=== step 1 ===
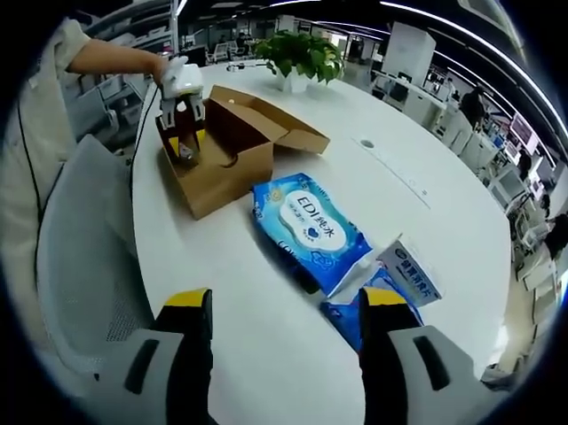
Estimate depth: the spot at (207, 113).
Approximately 42.3 cm.
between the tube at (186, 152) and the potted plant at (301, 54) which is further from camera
The potted plant.
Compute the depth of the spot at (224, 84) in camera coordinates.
Approximately 75.6 cm.
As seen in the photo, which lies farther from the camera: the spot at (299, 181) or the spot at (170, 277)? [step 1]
The spot at (299, 181).
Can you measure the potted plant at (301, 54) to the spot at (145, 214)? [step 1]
Approximately 71.0 cm.
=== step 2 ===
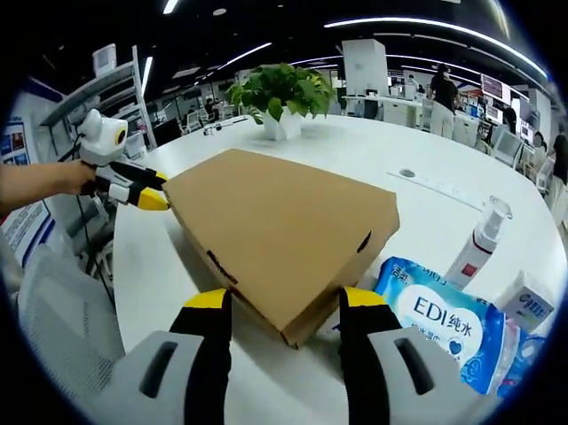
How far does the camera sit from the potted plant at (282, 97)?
Approximately 51.4 cm.
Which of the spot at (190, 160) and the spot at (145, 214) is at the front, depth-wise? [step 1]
The spot at (145, 214).
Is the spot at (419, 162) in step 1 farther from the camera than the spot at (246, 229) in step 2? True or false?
True.
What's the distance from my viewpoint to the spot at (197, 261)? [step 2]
Approximately 24.0 cm.
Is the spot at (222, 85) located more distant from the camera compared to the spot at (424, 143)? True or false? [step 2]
True.
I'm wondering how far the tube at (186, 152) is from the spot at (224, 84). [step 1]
Approximately 67.4 cm.
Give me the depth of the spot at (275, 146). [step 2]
Approximately 59.9 cm.
